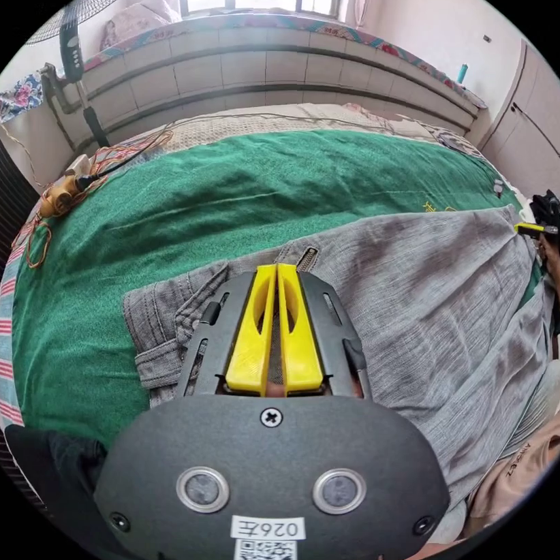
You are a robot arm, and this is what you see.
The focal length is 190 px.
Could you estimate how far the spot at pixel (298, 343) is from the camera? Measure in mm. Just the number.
77
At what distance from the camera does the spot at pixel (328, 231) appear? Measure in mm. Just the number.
212
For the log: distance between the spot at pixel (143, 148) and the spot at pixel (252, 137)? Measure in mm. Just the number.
269
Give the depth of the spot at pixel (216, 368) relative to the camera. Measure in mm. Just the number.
66
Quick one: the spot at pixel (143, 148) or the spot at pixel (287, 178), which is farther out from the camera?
spot at pixel (143, 148)
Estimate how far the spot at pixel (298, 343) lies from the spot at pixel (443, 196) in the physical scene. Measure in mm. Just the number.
478
